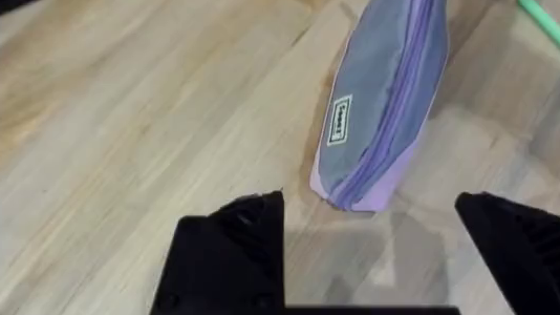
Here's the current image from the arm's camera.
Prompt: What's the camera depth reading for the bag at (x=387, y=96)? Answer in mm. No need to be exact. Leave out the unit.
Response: 268

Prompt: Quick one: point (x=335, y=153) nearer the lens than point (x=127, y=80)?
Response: yep

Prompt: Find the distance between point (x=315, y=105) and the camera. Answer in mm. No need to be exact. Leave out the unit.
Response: 366

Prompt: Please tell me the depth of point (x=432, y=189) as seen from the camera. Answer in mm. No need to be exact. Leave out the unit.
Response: 341

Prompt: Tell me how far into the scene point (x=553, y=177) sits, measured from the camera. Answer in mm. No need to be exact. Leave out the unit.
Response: 344

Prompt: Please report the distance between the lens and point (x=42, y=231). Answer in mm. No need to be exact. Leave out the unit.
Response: 331

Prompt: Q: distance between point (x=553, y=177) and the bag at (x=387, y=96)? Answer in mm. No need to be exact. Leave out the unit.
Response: 200

